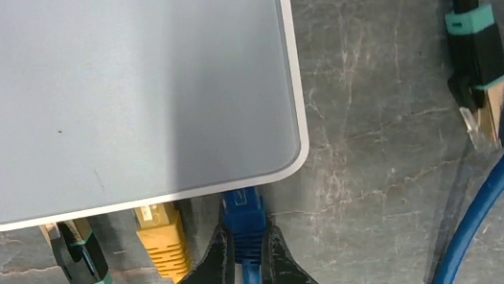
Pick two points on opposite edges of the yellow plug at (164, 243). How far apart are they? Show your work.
True span ≈ 1.3 cm
Edges: (145, 248), (184, 239)
Span in pixels = √((184 − 145)² + (248 − 239)²) = 40 px
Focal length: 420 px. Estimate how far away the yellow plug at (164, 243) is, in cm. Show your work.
Distance from the camera = focal length × true span ÷ span in pixels = 420 × 1.3 ÷ 40 = 13.7 cm
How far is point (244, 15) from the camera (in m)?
0.103
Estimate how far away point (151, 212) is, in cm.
13.0
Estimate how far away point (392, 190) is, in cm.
14.6
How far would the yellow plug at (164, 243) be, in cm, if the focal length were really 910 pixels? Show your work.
Distance from the camera = focal length × true span ÷ span in pixels = 910 × 1.3 ÷ 40 = 29.6 cm
